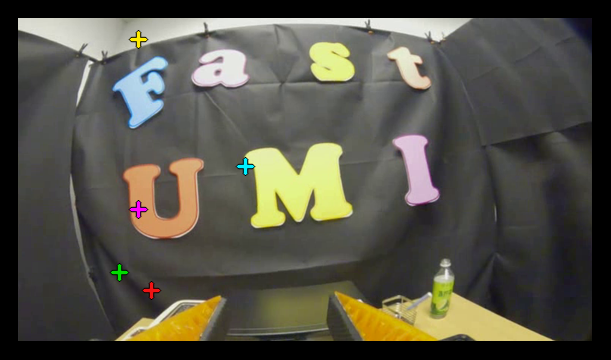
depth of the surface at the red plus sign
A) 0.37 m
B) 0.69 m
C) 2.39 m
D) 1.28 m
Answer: B
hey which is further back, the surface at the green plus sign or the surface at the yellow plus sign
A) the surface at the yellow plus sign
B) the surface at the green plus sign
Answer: A
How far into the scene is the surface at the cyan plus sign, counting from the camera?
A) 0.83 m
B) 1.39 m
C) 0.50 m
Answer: A
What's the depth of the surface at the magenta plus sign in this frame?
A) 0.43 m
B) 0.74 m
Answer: B
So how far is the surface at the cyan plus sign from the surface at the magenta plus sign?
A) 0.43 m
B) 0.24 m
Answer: A
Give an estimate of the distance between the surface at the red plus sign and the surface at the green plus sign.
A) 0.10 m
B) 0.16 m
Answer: B
